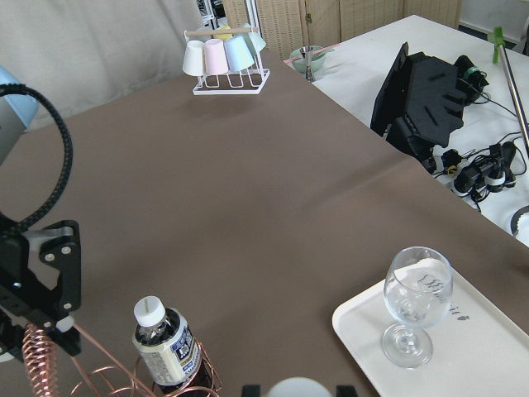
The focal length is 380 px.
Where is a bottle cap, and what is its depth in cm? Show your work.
Pixel: (150, 310)
Opposite edges: (143, 299), (155, 323)
Apparent span = sqrt((155 - 143)^2 + (323 - 299)^2) = 27 px
Actual span ≈ 3.1 cm
Distance = focal length * actual span / apparent span = 380 * 3.1 / 27 = 43.6 cm
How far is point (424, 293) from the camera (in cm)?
41.6
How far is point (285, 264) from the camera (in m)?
0.706
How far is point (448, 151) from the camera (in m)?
0.921
